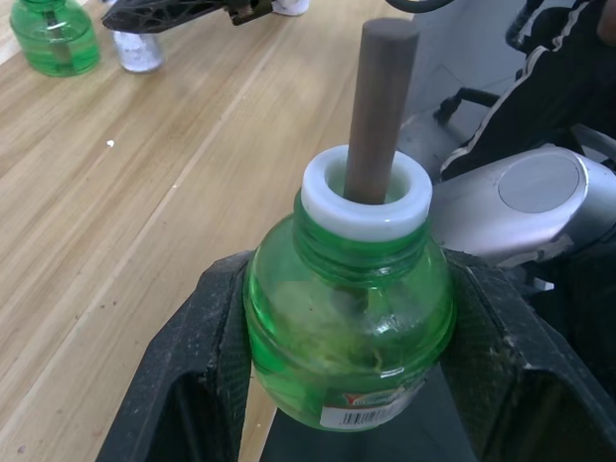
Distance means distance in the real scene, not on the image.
The spot at 568,51 to the spot at 31,37, how far?
Answer: 981 millimeters
The small green bottle near 349,302 to the spot at 432,262, how far?
Answer: 20 millimeters
The spot at 394,370 to the spot at 144,171, how far?
Answer: 198 millimeters
